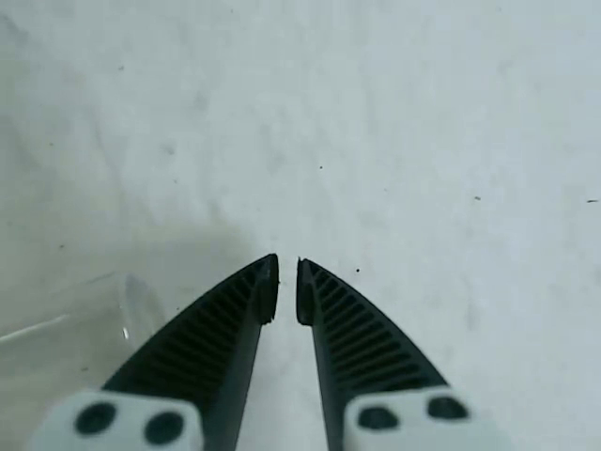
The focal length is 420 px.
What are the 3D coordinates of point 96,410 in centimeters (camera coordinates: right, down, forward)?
(-3.7, 3.2, 7.4)

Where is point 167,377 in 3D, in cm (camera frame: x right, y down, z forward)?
(-2.8, 3.0, 8.5)

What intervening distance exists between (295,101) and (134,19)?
65 millimetres

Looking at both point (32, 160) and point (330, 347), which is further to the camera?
point (32, 160)

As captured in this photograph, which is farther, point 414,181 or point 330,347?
point 414,181

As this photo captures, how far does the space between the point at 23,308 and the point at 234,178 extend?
0.08 metres

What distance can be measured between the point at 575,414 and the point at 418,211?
0.10 m

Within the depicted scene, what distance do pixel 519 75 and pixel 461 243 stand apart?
0.07 m

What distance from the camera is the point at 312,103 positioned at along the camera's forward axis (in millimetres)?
159

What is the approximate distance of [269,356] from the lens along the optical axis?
0.15 metres

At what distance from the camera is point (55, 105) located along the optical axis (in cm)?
14.8

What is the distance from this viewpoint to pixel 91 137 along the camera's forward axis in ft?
0.49

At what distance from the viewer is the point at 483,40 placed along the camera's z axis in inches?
6.65

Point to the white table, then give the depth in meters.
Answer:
[423,112], 0.164 meters

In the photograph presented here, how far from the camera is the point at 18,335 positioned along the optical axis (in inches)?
5.59

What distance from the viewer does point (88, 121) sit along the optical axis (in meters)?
0.15

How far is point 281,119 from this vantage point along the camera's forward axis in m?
0.16
